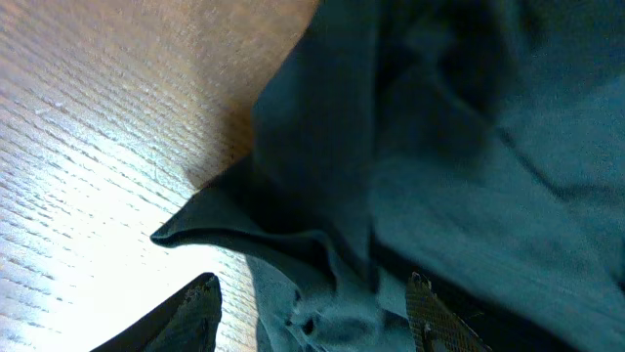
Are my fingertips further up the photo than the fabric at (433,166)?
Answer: No.
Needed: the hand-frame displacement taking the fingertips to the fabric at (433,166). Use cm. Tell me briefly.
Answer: It's 5.8 centimetres to the right, 0.9 centimetres up and 6.9 centimetres forward.
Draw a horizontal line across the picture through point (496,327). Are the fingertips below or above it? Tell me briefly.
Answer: In the picture, the fingertips are above point (496,327).
